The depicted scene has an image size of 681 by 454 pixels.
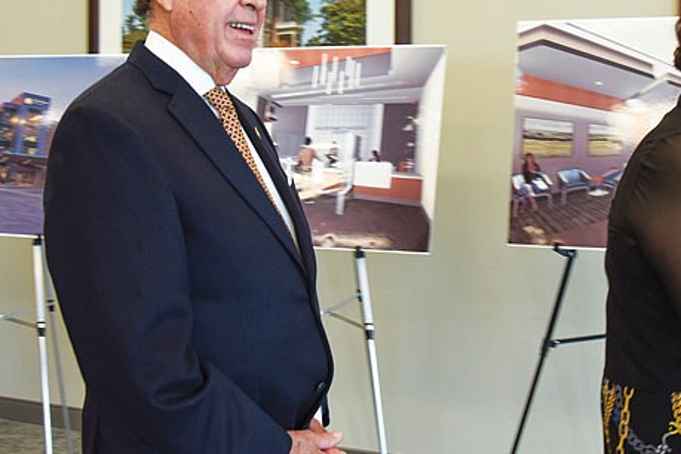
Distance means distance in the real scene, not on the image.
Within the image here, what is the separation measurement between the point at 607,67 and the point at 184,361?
6.30ft

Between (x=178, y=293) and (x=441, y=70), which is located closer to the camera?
(x=178, y=293)

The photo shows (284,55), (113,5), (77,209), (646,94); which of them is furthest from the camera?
(113,5)

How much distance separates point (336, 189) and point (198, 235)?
1.77 metres

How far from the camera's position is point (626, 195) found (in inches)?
56.1

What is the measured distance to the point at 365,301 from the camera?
295 centimetres

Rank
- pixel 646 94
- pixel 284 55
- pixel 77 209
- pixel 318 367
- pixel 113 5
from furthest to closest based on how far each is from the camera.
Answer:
pixel 113 5 → pixel 284 55 → pixel 646 94 → pixel 318 367 → pixel 77 209

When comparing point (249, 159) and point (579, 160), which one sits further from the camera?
point (579, 160)

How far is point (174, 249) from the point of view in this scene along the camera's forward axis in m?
1.20

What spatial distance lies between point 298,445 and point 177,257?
34 cm

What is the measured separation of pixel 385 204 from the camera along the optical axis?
294 centimetres

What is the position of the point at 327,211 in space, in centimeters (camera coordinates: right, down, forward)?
(-4, -5, 302)

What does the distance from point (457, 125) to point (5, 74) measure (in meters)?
1.74

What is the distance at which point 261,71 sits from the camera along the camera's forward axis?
318 centimetres

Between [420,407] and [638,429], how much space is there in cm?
229

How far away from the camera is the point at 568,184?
2742 mm

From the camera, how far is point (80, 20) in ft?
13.7

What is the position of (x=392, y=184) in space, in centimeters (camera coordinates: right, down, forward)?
(17, -14, 293)

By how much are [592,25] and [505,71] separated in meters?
0.69

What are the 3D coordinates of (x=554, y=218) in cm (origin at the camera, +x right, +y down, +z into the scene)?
(67, -2, 274)

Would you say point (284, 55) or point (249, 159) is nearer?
point (249, 159)

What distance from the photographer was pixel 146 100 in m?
1.30

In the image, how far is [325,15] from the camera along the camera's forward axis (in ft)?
11.9
